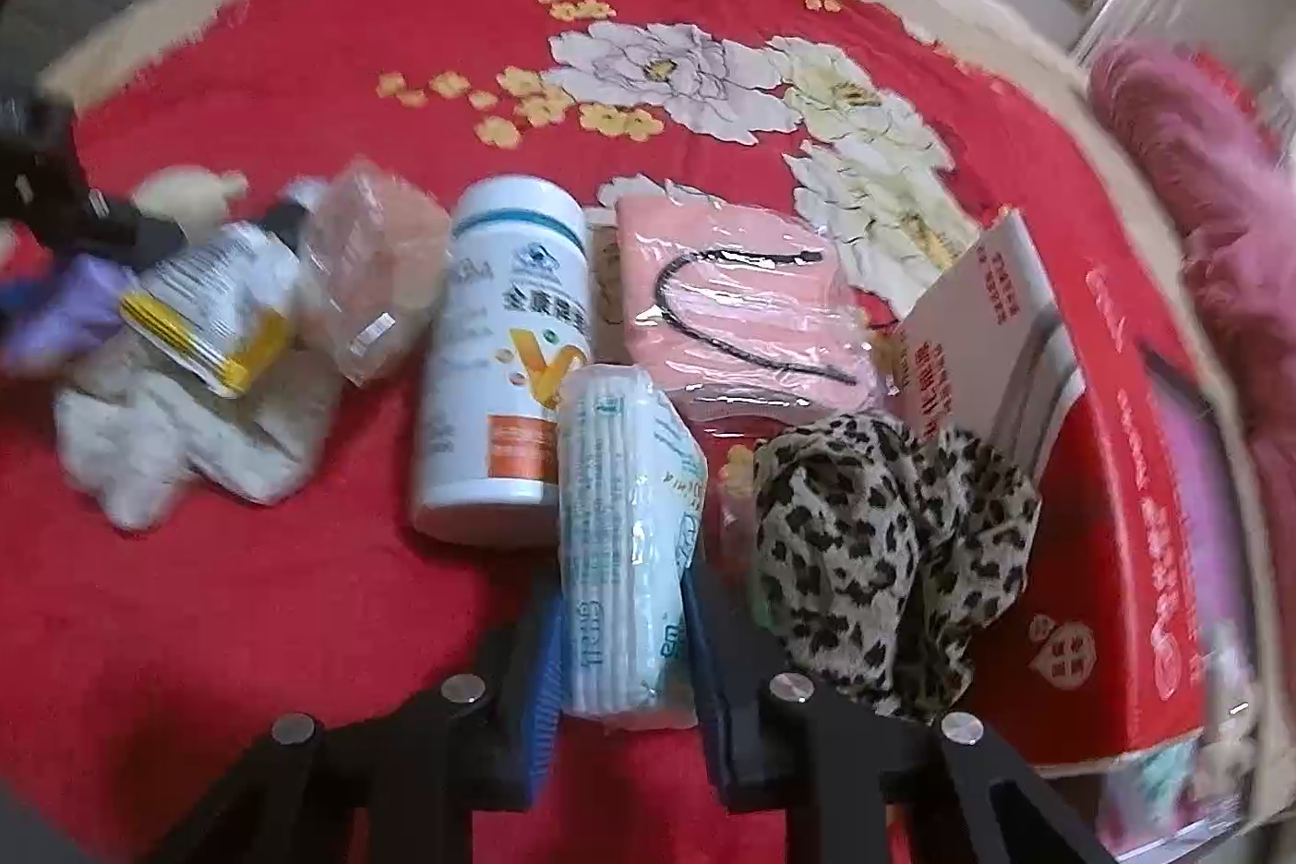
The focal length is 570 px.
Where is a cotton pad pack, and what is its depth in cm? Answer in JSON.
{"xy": [627, 527], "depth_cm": 10.9}
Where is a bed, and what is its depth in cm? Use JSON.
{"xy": [267, 619], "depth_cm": 12.1}
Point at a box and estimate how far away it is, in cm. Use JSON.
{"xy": [1098, 481], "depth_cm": 10.9}
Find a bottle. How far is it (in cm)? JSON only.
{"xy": [507, 342], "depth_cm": 14.0}
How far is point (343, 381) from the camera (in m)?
0.16
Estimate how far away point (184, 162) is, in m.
0.19
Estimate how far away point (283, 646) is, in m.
0.12
